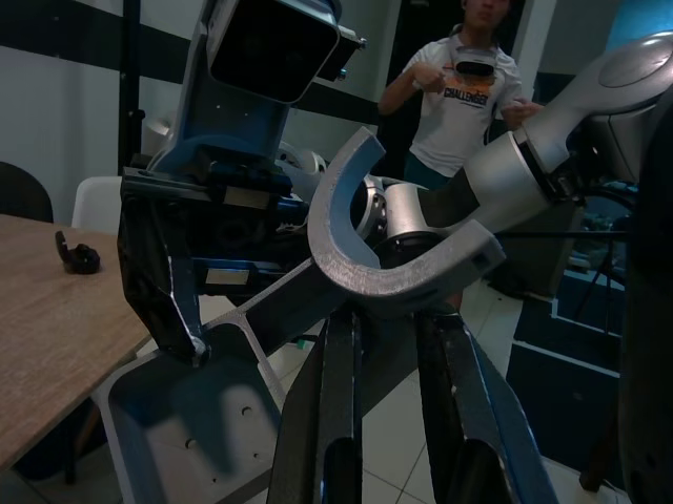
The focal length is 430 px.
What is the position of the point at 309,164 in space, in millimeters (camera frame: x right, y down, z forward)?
(-24, -60, 311)

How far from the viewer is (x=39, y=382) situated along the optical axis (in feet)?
1.218

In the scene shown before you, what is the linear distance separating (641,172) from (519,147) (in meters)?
0.081

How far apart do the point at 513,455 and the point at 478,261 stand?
34mm

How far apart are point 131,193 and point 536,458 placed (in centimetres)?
13.5

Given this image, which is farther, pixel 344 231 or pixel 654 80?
pixel 654 80

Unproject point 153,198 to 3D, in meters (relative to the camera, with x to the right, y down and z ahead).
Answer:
(-0.065, -0.017, 0.147)

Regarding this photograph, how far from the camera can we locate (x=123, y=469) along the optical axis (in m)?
0.112

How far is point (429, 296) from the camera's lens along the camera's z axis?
0.282 ft

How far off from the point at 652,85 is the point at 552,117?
0.188 ft

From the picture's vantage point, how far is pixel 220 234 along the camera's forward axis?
16.8 cm

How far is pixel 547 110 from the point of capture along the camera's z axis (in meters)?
0.287

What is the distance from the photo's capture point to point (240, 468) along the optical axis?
4.72 inches

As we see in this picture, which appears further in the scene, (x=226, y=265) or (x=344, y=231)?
(x=226, y=265)

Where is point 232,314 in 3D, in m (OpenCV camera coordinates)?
(-0.032, 0.019, 0.122)

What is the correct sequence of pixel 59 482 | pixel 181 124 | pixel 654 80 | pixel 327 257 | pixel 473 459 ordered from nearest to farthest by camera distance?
pixel 473 459
pixel 327 257
pixel 181 124
pixel 654 80
pixel 59 482

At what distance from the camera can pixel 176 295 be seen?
0.391ft

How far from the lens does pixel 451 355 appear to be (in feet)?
0.257

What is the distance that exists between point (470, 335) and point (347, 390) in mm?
27

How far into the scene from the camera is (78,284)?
559 mm

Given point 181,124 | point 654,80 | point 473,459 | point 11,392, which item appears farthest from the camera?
point 11,392

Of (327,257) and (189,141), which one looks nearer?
(327,257)

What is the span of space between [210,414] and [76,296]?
494mm
